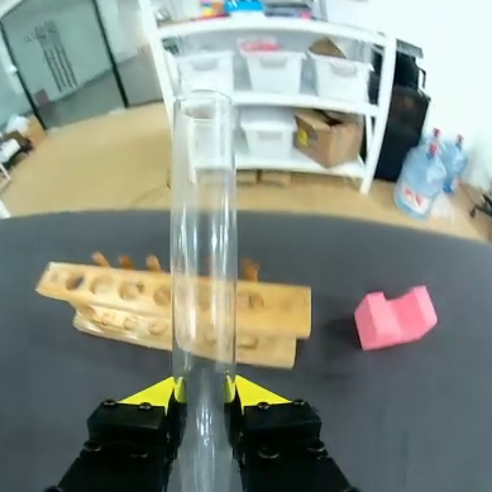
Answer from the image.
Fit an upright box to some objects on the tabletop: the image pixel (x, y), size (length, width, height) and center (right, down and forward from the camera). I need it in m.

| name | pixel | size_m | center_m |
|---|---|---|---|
| pink foam block | [381, 321] | [0.087, 0.046, 0.040] | [0.155, 0.072, 0.236] |

